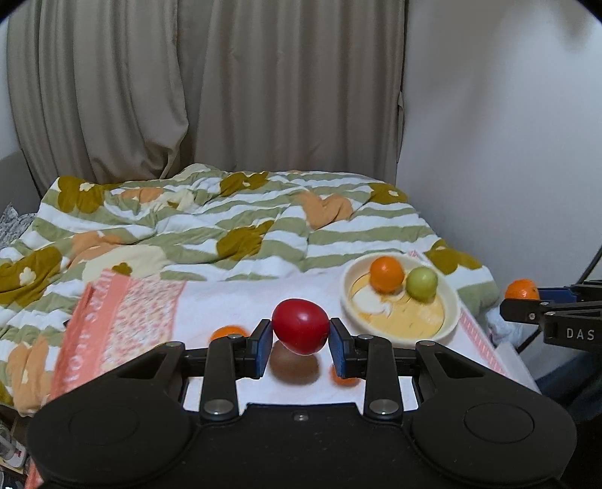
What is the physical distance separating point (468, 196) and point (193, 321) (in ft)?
3.389

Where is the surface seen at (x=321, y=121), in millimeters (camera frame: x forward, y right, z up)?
(1334, 103, 736)

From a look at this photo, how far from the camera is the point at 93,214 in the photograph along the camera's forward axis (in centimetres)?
83.0

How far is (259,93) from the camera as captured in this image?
1.190 m

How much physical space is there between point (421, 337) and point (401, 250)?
1.671ft

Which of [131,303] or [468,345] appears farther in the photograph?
[131,303]

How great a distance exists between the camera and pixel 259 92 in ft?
3.882

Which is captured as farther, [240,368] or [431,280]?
[431,280]

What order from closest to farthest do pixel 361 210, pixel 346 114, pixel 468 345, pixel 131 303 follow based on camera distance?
pixel 468 345, pixel 131 303, pixel 361 210, pixel 346 114

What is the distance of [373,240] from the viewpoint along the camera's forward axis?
0.913 m

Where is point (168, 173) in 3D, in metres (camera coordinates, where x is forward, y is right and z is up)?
(1.265, -0.673, 0.453)

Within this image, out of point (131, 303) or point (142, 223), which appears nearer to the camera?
point (131, 303)

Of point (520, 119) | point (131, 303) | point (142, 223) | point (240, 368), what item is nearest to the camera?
point (240, 368)

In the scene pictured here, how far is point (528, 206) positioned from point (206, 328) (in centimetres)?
93.0

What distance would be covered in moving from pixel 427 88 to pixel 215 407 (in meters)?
1.389

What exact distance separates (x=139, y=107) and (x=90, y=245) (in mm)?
695

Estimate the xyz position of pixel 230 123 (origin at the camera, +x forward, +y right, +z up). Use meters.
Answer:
(1.276, -0.359, 0.709)

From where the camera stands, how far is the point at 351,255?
85.0cm

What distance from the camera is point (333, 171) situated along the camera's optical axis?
1538 mm

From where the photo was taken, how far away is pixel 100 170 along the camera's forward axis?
1.115 metres

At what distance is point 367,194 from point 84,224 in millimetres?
1146

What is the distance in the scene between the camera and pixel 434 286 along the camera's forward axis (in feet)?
1.370

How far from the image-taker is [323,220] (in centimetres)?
97.3
